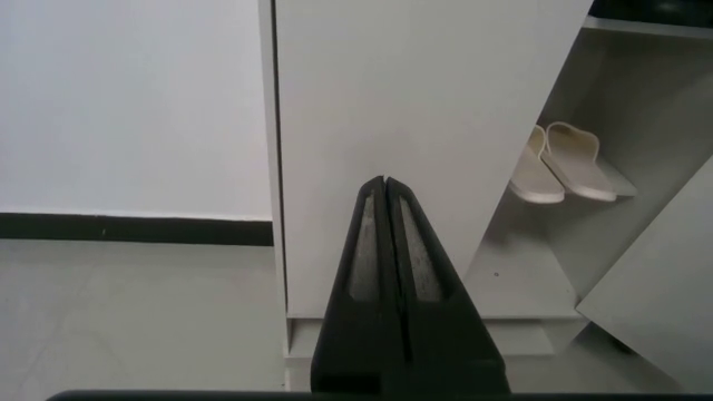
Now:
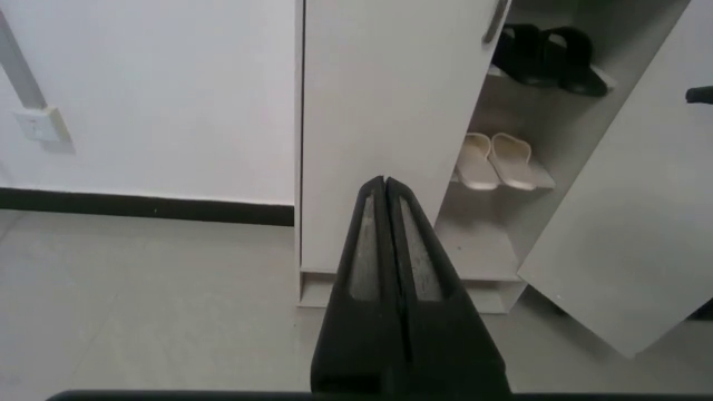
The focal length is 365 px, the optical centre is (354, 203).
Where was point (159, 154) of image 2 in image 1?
[99, 160]
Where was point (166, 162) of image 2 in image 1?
[110, 170]
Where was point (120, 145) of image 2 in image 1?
[46, 149]
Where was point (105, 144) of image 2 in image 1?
[24, 148]
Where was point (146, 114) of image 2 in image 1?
[74, 106]
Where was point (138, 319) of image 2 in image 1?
[66, 385]
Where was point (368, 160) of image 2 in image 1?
[380, 164]
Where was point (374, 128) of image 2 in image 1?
[392, 110]
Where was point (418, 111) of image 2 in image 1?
[464, 80]
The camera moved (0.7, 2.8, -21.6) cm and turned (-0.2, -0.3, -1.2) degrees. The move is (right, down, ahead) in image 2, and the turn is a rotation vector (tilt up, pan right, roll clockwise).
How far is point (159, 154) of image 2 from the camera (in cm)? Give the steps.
In image 1: (99, 160)
Lens distortion: small
Corrected for the turn = (99, 160) rotated by (0.2, 0.3, 1.2) degrees = (103, 154)
Shift in x = 103 - 159 = -56 px
Pixels from centre = 103 - 354 = -251 px
Depth = (focal length * move right - pixels from centre * move ahead) / shift = (365 * 0.7 - (-251) * (-21.6)) / (-56) = (255.5 - 5421.6) / (-56) = -5166.1 / (-56) = 92.3 cm
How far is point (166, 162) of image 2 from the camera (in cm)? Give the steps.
In image 1: (110, 170)
Lens distortion: small
Corrected for the turn = (110, 170) rotated by (0.2, 0.3, 1.2) degrees = (113, 164)
Shift in x = 113 - 166 = -53 px
Pixels from centre = 113 - 354 = -241 px
Depth = (focal length * move right - pixels from centre * move ahead) / shift = (365 * 0.7 - (-241) * (-21.6)) / (-53) = (255.5 - 5205.6) / (-53) = -4950.1 / (-53) = 93.4 cm
